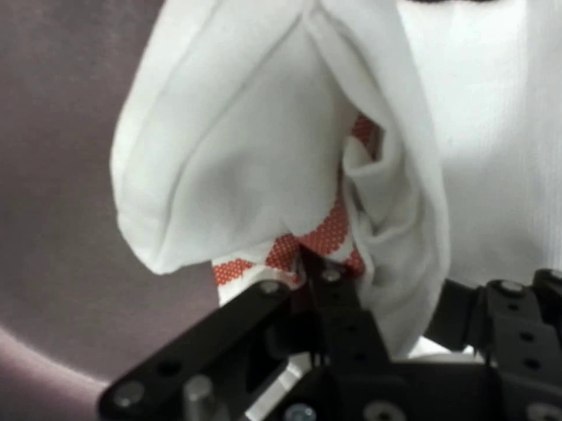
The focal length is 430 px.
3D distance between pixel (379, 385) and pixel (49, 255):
5.6 inches
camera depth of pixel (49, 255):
6.6 inches
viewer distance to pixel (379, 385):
3.1 inches
